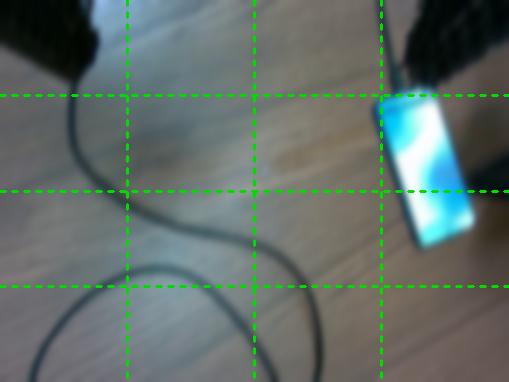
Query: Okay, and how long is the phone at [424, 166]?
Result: 15.6 cm
